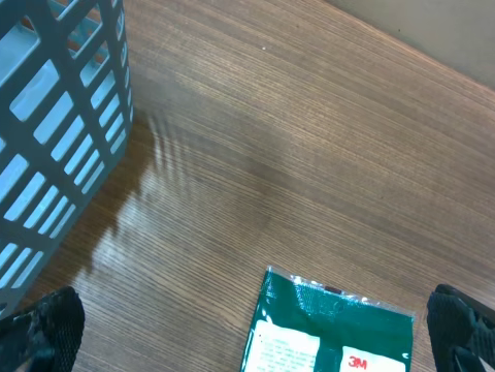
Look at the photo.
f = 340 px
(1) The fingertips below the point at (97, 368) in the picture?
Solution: no
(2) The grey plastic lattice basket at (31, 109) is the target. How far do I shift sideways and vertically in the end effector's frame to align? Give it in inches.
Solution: left 3.9, up 1.5
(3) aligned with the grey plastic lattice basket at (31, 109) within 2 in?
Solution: no
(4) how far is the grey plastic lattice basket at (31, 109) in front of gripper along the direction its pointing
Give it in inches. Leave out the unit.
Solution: 2.9
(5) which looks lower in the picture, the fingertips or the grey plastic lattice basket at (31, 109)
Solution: the fingertips
